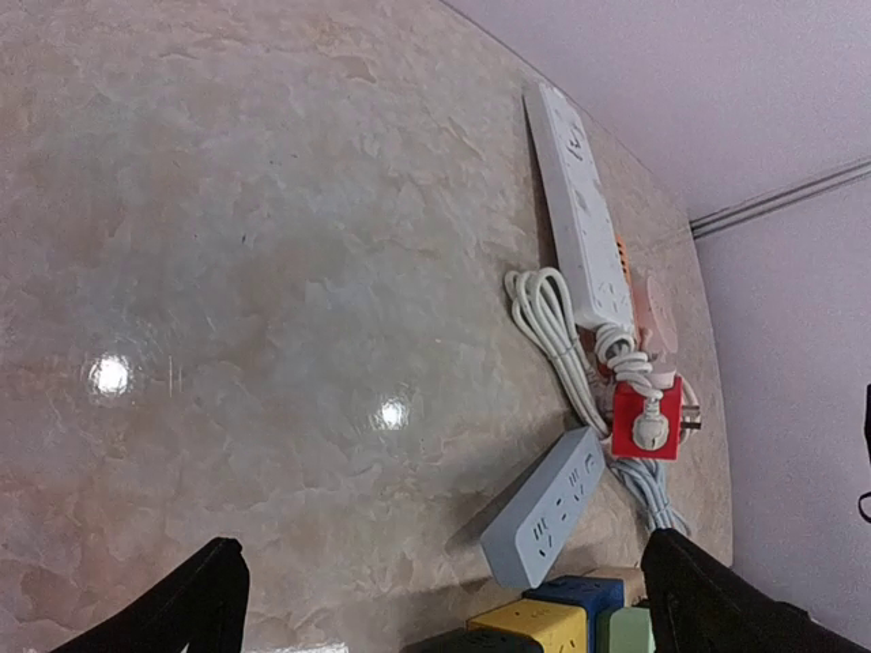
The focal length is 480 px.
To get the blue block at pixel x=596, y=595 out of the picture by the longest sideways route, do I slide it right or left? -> Left.
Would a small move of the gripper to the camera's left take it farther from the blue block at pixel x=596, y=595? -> Yes.
